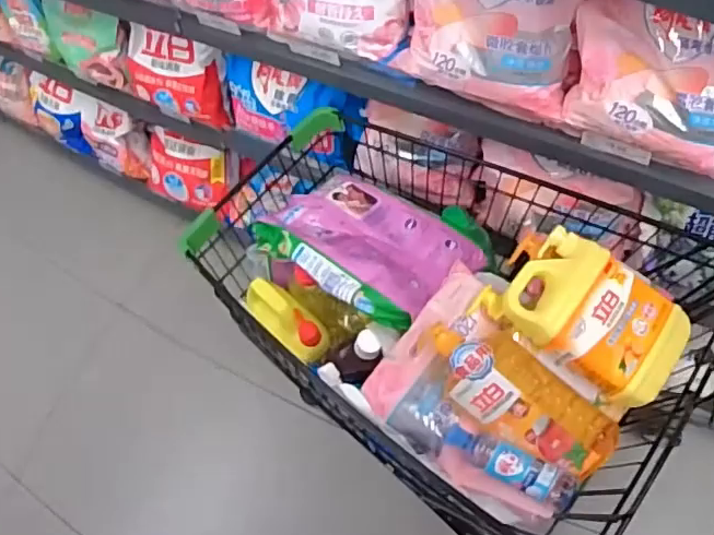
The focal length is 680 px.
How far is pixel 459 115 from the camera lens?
105.0cm

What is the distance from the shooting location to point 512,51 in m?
0.850

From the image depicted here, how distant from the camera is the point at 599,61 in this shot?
0.817 meters

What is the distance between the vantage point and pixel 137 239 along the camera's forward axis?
217.0 cm

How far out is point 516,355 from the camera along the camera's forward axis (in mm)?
799

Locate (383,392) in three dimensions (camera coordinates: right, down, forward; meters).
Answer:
(0.031, 0.159, 0.854)

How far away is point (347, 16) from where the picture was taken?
967 millimetres

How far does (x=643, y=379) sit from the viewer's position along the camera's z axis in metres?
0.754

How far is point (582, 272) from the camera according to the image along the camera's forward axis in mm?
788

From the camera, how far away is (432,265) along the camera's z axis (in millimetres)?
998
